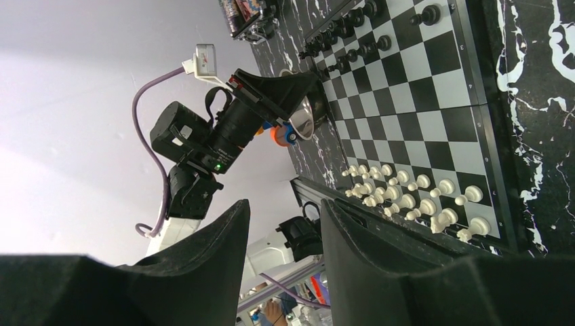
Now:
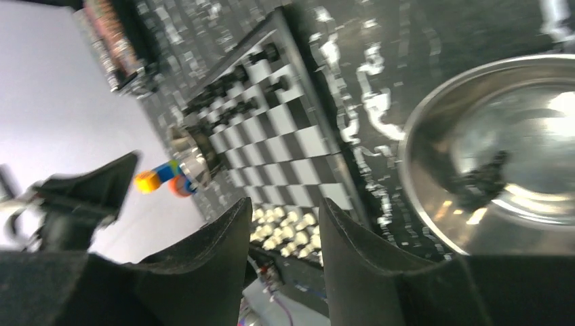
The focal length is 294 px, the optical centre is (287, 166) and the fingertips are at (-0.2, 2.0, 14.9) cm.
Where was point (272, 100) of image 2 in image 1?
[407, 39]
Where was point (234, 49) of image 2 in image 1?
out of view
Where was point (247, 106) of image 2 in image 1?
[376, 46]
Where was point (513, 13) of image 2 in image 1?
out of view
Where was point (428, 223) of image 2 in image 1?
out of view
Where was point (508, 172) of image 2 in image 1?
out of view
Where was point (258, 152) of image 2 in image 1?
[376, 101]
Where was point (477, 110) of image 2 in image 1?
out of view
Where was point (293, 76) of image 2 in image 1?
[445, 6]
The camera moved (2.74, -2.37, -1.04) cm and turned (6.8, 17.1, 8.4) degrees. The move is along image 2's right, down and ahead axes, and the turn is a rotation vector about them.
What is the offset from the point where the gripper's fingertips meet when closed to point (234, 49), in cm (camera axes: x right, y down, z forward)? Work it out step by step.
In image 1: out of view, so can't triangulate
Depth ≈ 32.6 cm
Right of the camera = (x - centre x) · depth / focal length = (234 - 287) · 32.6 / 294 = -5.9 cm
Down from the camera = (y - centre y) · depth / focal length = (49 - 166) · 32.6 / 294 = -13.0 cm
From the fingertips = (right, down, depth) - fingertips = (-5.9, -13.0, 32.6) - (-0.2, 2.0, 14.9) = (-5.7, -15.0, 17.7) cm
Between the fingers? no
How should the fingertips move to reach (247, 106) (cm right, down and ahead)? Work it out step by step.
In image 1: (376, 46)
Lens distortion: small
Without the rotation = (376, 46) rotated by (-6.8, -17.1, -8.4) degrees = (270, 84)
Shift in x = 270 - 247 = 23 px
Pixels from centre = 270 - 287 = -17 px
Depth = (focal length · move right - pixels from centre · move ahead) / shift = (294 · 2.74 - (-17) · (-1.04)) / 23 = (805.56 - 17.68) / 23 = 787.88 / 23 = 34.3 cm
Right of the camera = (x - centre x) · depth / focal length = (247 - 287) · 34.3 / 294 = -4.7 cm
Down from the camera = (y - centre y) · depth / focal length = (106 - 166) · 34.3 / 294 = -7.0 cm
From the fingertips = (right, down, depth) - fingertips = (-4.7, -7.0, 34.3) - (-0.2, 2.0, 14.9) = (-4.5, -9.0, 19.4) cm
Between the fingers? no
